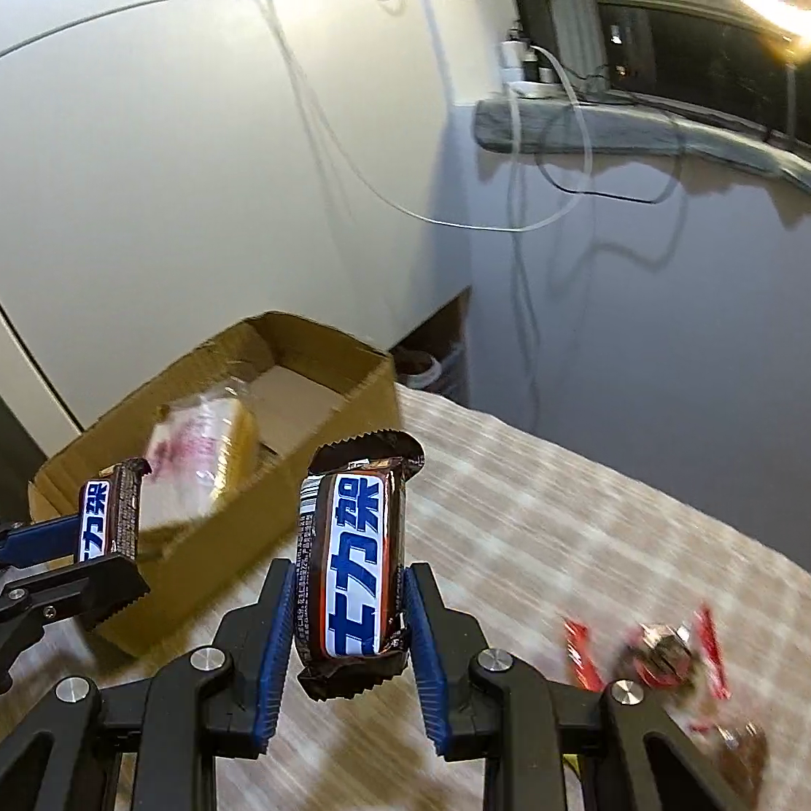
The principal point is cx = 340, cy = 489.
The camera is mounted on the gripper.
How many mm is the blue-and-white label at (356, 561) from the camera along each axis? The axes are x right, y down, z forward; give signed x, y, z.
(3, 25, 111)

